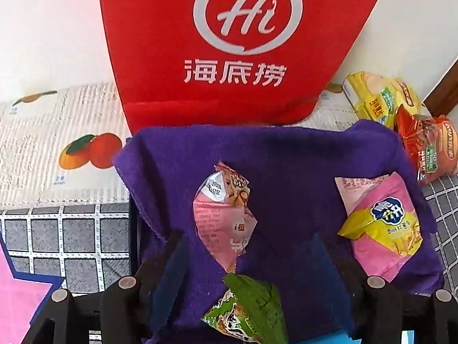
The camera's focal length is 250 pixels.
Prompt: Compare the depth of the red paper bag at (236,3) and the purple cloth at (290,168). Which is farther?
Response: purple cloth

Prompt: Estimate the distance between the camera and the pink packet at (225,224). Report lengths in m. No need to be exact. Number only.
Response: 0.19

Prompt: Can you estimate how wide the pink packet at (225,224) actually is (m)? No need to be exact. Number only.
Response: 0.06

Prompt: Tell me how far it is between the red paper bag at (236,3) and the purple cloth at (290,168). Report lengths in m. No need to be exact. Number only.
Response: 0.18

